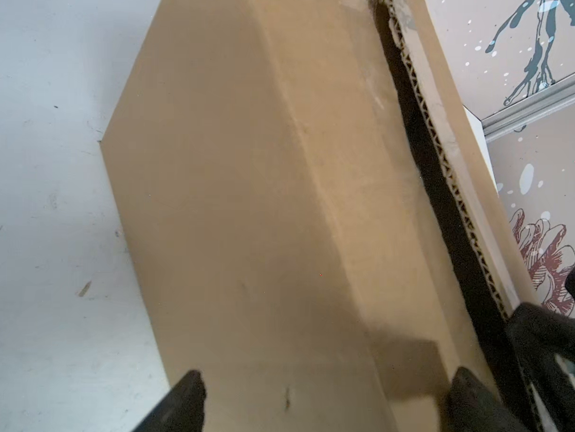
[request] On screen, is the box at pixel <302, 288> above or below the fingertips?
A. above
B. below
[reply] A
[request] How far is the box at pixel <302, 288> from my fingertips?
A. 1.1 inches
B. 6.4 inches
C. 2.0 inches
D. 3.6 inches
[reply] A
